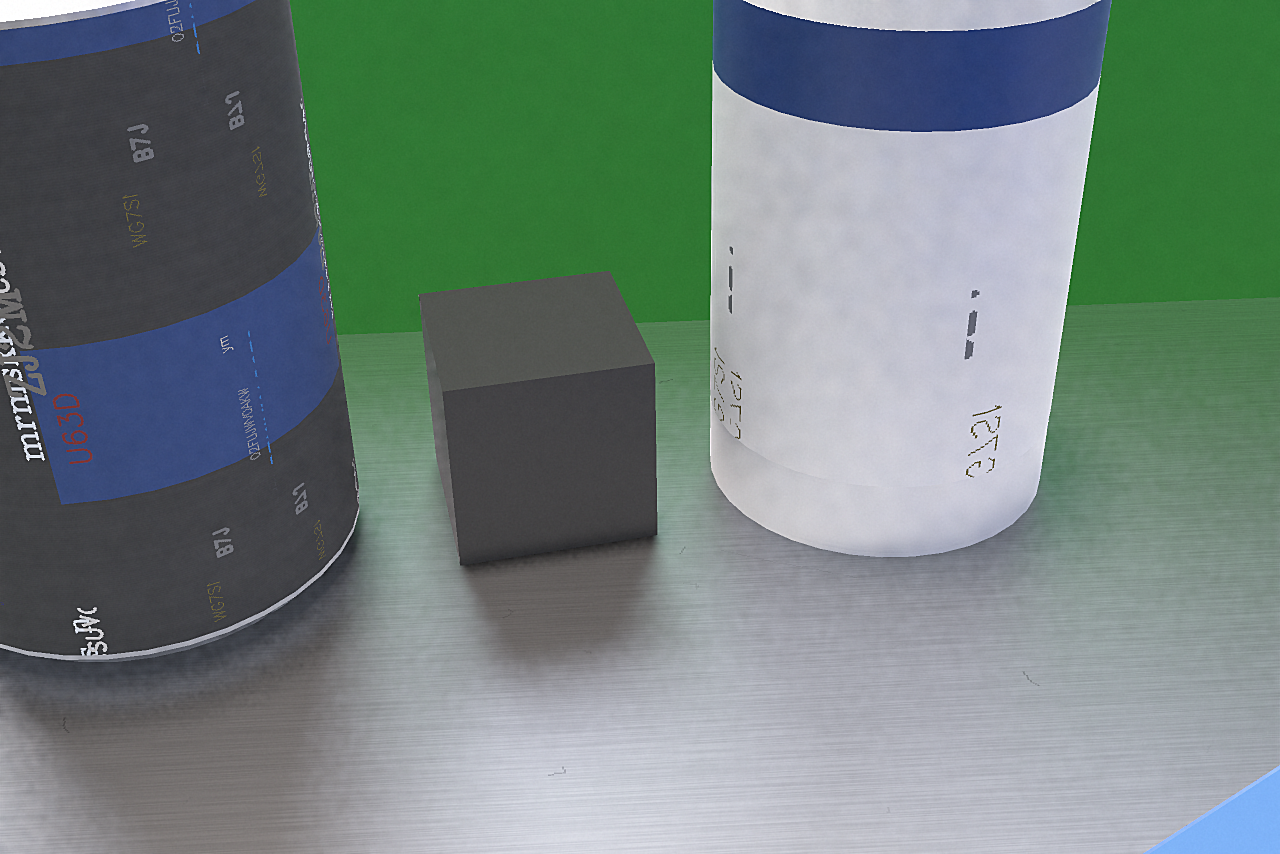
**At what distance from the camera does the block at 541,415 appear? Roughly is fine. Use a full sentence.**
The camera depth at the block at 541,415 is 25 cm.

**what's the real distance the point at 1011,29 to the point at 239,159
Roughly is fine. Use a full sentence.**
The distance of the point at 1011,29 from the point at 239,159 is about 11 cm.

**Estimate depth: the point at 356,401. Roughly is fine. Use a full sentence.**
Relative to the camera, the point at 356,401 sits at a depth of 31 cm.

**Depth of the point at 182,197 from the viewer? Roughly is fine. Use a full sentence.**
In this image, the depth of the point at 182,197 is roughly 21 cm.

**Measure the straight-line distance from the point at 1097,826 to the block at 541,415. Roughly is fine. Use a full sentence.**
The block at 541,415 lies at a distance from the point at 1097,826 of about 11 cm.

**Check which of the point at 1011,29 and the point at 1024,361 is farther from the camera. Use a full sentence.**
Comparing the point at 1011,29 with the point at 1024,361, the object at greater depth is the point at 1024,361.

